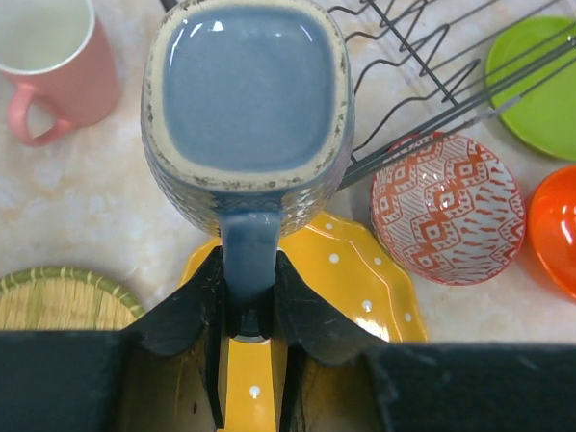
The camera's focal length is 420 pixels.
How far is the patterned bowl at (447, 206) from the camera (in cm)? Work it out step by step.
True size ≈ 11.3 cm
Edge pixels: (418, 150), (481, 282)
Size in the image = sqrt((481 - 418)^2 + (282 - 150)^2) = 146 px
Depth = focal length * true size / size in the image = 420 * 11.3 / 146 = 32.5 cm
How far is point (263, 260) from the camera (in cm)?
10.4
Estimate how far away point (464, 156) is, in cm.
32.9
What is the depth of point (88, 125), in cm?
36.8
